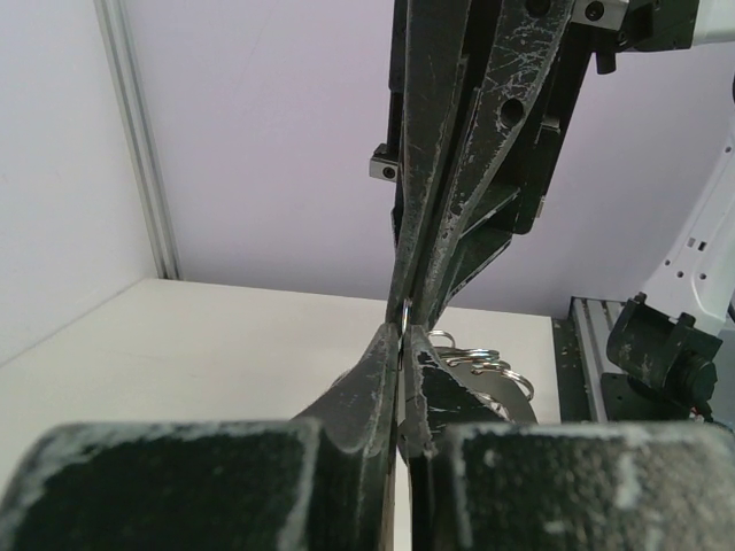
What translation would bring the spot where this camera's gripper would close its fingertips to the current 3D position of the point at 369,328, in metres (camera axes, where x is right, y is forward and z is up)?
(-0.007, 0.570, -0.059)

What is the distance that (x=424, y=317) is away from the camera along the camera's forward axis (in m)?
0.152

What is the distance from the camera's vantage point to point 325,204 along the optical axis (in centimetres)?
82.3

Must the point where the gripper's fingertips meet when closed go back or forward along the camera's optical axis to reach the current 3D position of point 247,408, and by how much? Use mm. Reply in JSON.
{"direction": "forward", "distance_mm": 422}

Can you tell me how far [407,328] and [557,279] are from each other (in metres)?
0.689

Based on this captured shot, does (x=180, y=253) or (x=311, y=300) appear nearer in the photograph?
(x=311, y=300)

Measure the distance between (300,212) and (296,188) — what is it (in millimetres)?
41

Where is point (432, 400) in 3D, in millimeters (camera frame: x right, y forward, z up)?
(12, 87, -22)

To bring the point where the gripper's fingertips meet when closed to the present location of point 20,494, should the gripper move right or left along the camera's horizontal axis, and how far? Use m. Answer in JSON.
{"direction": "left", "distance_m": 0.032}

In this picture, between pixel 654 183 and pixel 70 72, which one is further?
pixel 70 72

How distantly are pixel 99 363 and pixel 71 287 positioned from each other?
0.163 metres

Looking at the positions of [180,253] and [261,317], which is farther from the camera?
[180,253]

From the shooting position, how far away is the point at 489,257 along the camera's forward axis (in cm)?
19.5

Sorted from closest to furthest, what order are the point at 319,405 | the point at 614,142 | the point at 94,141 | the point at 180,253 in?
1. the point at 319,405
2. the point at 614,142
3. the point at 94,141
4. the point at 180,253

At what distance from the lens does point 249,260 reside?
0.906 m

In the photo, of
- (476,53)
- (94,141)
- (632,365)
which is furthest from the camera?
(94,141)

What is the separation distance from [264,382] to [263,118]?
0.420 meters

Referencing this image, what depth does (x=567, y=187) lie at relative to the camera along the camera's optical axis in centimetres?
70.4

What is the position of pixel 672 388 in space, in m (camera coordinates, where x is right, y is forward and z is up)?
(0.270, 0.415, -0.100)

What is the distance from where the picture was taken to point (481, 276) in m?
0.799

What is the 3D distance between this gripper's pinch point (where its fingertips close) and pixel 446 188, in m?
0.049

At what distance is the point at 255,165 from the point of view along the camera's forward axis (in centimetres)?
83.0

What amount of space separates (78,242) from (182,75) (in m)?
0.302

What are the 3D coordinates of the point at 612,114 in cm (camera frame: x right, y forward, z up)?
(33.5, 65.0, 22.1)

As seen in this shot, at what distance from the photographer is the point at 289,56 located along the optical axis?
74.5 centimetres

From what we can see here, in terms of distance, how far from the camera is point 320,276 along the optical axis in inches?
34.63

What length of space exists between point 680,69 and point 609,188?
0.568 ft
